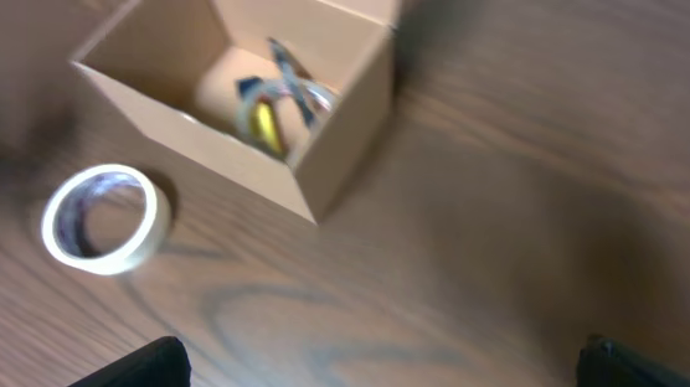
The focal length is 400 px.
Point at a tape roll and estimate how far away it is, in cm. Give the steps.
Position in the image: (104, 177)
Endpoints: (50, 200), (164, 238)
Apparent size = √((164 − 50)² + (238 − 200)²) = 120 px
True size ≈ 9.9 cm
Depth = focal length × true size ÷ apparent size = 400 × 9.9 ÷ 120 = 33.0 cm
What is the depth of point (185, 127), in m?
0.288
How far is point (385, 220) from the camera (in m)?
0.343
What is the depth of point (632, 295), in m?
0.313
